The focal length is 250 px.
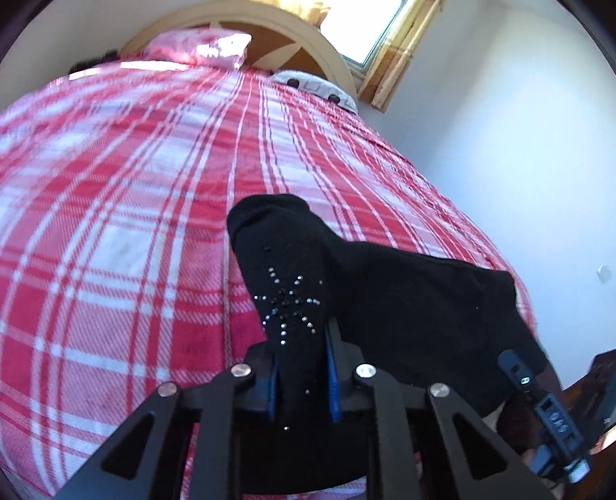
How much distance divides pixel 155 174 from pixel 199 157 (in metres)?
0.067

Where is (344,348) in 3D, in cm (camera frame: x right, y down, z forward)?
(1.4, 3.8, 8.8)

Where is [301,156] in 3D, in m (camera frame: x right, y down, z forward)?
(-0.010, -0.146, 0.361)

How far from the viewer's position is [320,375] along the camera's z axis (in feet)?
0.269

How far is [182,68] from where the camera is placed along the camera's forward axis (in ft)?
2.190

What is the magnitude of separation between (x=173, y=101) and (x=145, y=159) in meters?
0.234

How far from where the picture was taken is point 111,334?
0.094m

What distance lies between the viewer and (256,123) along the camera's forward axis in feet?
1.360

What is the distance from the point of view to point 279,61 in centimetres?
122.9

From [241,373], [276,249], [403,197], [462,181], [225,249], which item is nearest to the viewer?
[241,373]

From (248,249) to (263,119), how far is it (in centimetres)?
44.5

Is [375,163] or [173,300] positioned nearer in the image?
[173,300]

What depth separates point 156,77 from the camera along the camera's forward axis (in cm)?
48.6

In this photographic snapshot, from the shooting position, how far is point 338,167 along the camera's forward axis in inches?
15.44

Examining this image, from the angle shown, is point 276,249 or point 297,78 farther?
point 297,78

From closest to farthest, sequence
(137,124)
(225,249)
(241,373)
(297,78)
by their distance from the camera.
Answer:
1. (241,373)
2. (225,249)
3. (137,124)
4. (297,78)

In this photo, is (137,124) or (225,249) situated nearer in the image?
(225,249)

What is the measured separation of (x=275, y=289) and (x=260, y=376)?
0.124ft

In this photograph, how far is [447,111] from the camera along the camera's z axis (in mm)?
1549

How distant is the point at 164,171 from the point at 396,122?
1960 mm

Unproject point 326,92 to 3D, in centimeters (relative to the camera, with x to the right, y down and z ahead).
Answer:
(11.1, -90.6, 118.1)

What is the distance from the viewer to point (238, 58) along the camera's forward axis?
862 millimetres

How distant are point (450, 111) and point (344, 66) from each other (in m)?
0.956
